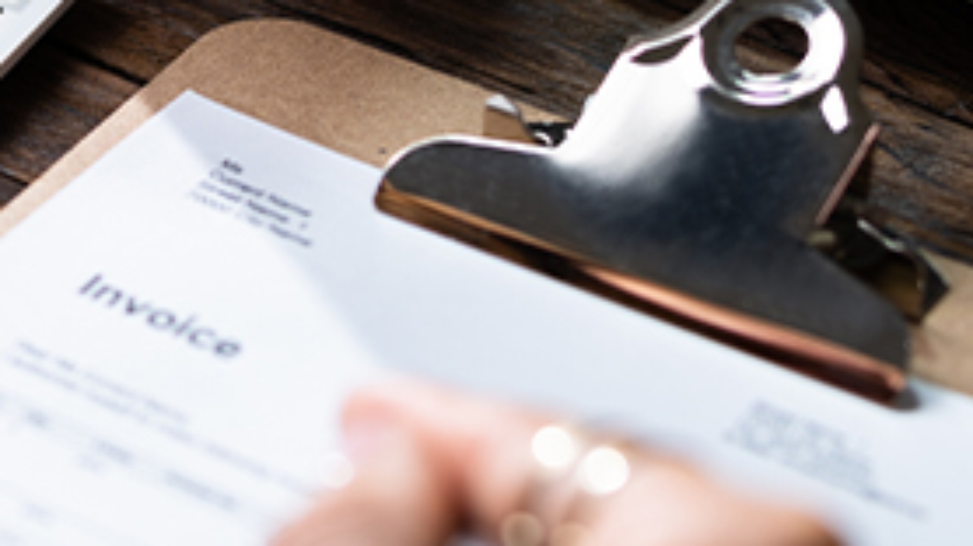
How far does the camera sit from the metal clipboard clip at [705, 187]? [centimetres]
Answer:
It's roughly 41.0 cm from the lens.
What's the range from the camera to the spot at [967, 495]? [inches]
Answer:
Its depth is about 15.0 in.
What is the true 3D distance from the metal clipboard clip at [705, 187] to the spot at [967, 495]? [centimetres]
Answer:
Close to 5.2 cm.
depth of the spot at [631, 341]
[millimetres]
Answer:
About 400 mm from the camera.
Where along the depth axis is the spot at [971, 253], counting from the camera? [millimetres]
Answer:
420 mm or so.
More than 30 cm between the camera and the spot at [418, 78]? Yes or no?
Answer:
Yes.
